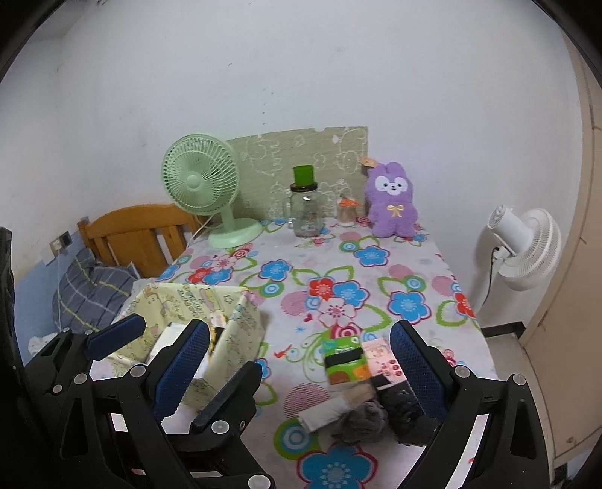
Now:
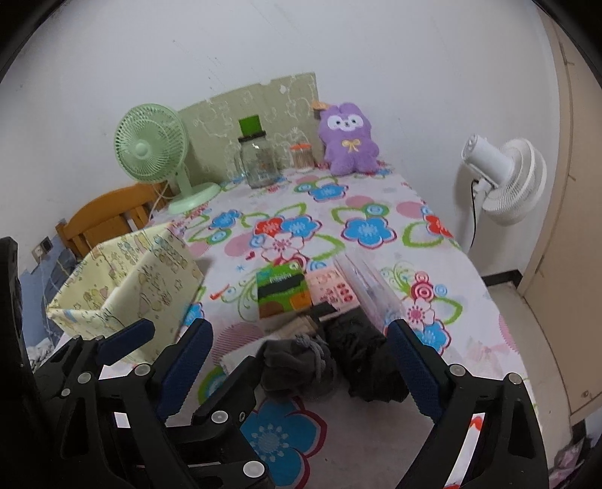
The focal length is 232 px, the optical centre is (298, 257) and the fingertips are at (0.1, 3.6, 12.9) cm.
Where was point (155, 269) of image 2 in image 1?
[238, 336]
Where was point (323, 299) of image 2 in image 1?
[379, 372]
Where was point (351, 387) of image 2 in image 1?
[399, 437]
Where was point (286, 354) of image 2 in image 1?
[365, 419]
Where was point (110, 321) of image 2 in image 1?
[206, 389]
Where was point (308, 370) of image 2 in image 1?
[376, 428]
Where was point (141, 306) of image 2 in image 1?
[227, 372]
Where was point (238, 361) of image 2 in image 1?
[319, 421]
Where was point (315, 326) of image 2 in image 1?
[373, 393]
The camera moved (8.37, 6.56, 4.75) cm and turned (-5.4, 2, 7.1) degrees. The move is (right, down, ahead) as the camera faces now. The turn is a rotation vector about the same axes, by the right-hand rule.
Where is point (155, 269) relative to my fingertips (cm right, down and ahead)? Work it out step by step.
In image 1: (238, 336)
Lens distortion: too large to triangulate
Depth by eye ~ 21.8 cm
Right of the camera ~ -15.6 cm
Down from the camera ~ 1.3 cm
Offset = (right, down, depth) - fingertips = (-15.6, 1.3, 21.8) - (0.1, 3.6, 12.9) = (-15.7, -2.3, 8.9) cm
Is that point where the fingertips would close? no
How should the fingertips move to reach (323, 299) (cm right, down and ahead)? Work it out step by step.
In image 1: (379, 372)
Lens distortion: too large to triangulate
Depth by eye ~ 21.8 cm
Right of the camera = (x - centre x) * depth / focal length = (323 - 298) * 21.8 / 232 = 2.3 cm
Down from the camera = (y - centre y) * depth / focal length = (299 - 257) * 21.8 / 232 = 3.9 cm
Offset = (right, down, depth) - fingertips = (2.3, 3.9, 21.8) - (0.1, 3.6, 12.9) = (2.2, 0.3, 8.9) cm
Is that point where the fingertips would close? no
